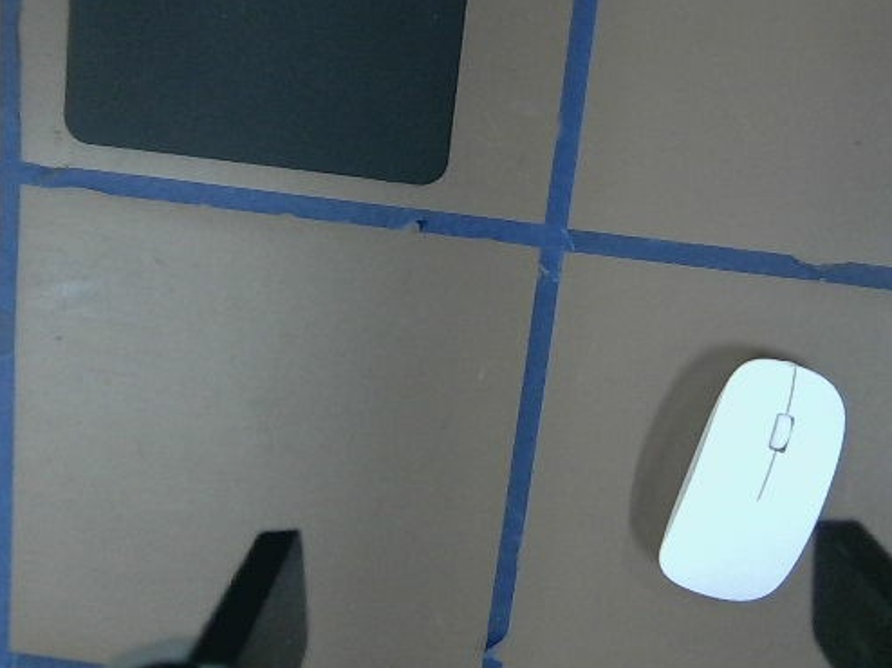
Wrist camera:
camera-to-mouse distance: 356 millimeters.
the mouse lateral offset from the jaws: 99 millimeters right.
